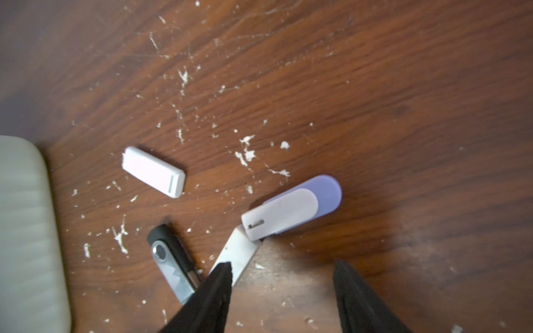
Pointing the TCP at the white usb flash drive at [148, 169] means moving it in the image up.
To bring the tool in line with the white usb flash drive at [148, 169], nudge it left.
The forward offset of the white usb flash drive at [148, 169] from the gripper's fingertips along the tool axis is 7.0 cm.
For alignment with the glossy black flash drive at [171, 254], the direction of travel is left.
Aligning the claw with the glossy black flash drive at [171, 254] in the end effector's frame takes 7.9 cm left and 2.6 cm down.
